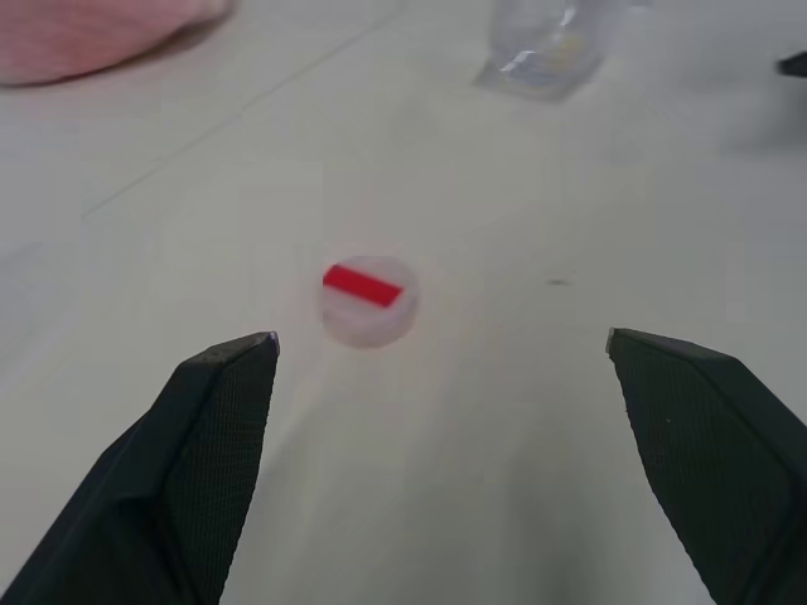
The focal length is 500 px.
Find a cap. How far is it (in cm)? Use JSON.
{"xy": [366, 300], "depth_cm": 17.2}
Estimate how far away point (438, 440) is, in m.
0.15
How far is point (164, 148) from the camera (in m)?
0.26
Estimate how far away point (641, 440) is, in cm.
8.9
